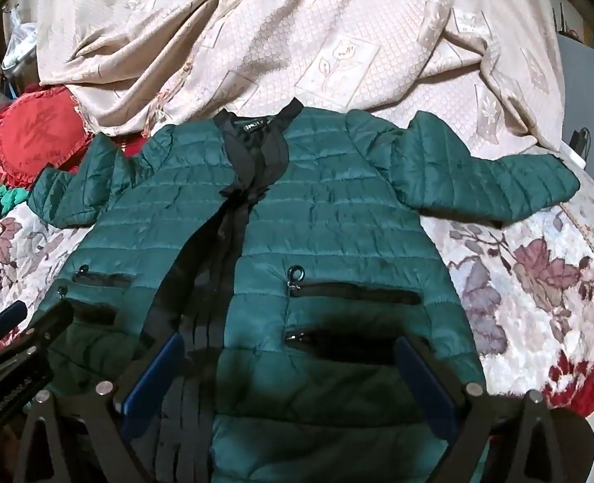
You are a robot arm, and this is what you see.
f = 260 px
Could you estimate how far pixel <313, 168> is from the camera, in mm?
Pixel <313, 168> sits about 353 millimeters away.
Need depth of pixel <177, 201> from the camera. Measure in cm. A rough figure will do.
Maybe 32 centimeters.
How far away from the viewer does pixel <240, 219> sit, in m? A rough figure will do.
About 0.27 meters.
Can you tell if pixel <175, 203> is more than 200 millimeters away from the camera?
yep
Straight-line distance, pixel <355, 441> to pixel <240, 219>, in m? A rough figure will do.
Around 0.23 meters.
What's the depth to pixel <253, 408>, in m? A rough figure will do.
It's about 0.13 meters away.
